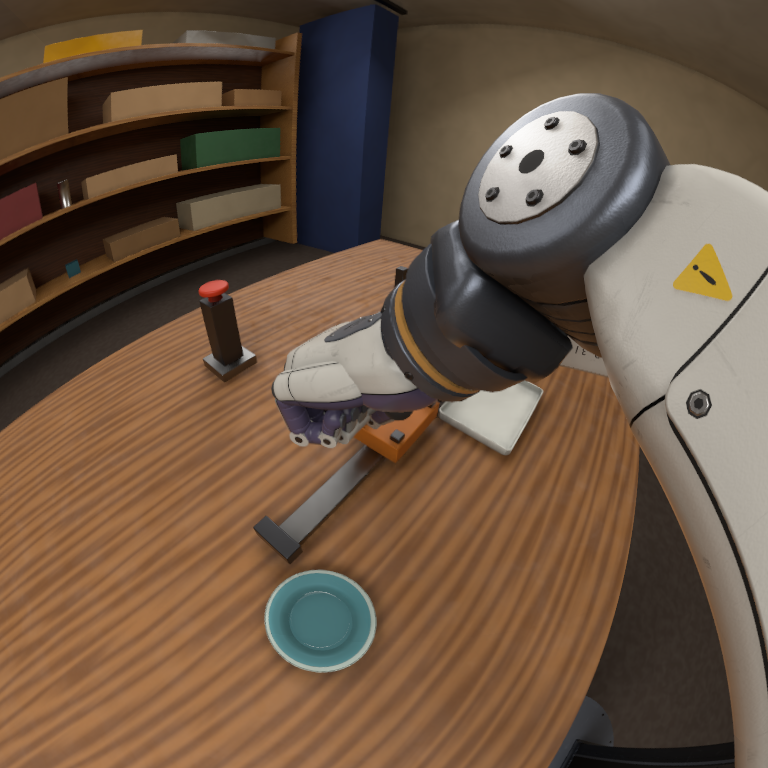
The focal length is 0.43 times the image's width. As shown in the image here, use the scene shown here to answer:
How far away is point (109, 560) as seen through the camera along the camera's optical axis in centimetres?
28.9

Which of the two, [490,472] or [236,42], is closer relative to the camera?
[490,472]

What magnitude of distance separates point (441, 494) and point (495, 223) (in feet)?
1.366

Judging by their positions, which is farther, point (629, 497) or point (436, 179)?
point (436, 179)

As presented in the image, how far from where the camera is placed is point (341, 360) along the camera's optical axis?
153 millimetres

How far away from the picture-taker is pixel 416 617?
307 mm

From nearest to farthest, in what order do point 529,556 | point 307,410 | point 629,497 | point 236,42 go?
point 307,410 < point 529,556 < point 629,497 < point 236,42

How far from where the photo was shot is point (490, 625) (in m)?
0.297

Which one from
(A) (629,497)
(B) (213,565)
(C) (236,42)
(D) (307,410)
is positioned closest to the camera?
(D) (307,410)

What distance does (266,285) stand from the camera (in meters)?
0.919

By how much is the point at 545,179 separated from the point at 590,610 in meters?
0.477

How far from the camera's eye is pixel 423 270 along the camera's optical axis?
0.351 feet

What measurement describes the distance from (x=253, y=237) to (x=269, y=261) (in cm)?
61.7

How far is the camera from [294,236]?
11.024ft

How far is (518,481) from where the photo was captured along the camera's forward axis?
18.13 inches

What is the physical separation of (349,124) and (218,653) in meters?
3.647

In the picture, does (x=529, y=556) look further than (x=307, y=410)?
Yes

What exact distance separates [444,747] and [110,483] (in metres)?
0.575

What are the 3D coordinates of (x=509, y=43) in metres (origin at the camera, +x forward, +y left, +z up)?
(1.903, -1.304, 3.538)

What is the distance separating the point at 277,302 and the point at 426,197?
3523mm

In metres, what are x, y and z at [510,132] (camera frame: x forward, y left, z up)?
(0.079, -0.041, 0.082)

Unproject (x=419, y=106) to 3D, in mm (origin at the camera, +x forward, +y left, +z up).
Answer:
(2901, -420, 3280)

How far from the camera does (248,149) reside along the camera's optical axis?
7.847 feet
